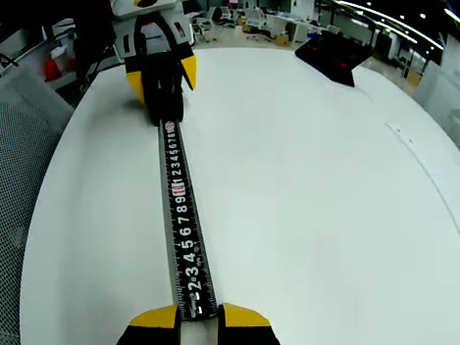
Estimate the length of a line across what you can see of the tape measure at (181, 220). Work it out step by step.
Real size ≈ 2.5 cm
Endpoints: (166, 224), (197, 217)
Apparent size = √((197 - 166)² + (224 - 217)²) = 32 px
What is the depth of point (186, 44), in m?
0.218
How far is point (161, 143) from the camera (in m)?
0.222
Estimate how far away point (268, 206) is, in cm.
16.6
